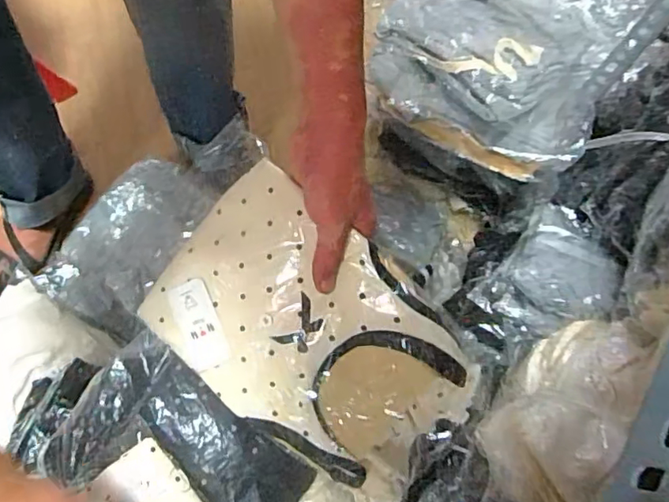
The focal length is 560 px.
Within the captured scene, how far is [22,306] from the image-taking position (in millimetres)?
659

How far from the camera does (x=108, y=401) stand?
494mm

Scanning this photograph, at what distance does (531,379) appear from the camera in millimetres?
508

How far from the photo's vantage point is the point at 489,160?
71.5 centimetres

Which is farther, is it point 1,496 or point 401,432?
point 401,432

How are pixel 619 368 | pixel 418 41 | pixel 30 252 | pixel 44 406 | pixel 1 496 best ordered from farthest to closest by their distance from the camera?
pixel 30 252, pixel 418 41, pixel 44 406, pixel 619 368, pixel 1 496

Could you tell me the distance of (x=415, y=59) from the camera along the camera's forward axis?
0.724 metres

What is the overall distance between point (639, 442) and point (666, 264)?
0.323 m

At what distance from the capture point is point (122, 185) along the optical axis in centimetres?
80.8

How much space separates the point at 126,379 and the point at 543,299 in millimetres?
413

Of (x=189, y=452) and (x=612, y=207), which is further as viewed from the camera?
(x=612, y=207)

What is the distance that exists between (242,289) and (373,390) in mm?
140

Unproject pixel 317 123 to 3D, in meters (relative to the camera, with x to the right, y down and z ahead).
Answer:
(-0.014, -0.096, 0.427)

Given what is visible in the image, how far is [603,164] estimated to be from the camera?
0.673 meters

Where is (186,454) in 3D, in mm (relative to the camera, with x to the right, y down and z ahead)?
(-134, 183, 489)

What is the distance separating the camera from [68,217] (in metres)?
0.906

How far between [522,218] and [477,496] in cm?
48.4

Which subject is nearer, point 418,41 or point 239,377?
point 239,377

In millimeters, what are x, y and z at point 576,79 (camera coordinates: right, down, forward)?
(307, -220, 761)

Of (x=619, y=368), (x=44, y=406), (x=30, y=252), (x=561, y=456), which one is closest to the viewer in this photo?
(x=561, y=456)

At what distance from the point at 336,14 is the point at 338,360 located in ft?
0.875

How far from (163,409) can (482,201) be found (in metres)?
0.542

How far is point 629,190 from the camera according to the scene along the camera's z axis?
24.17 inches
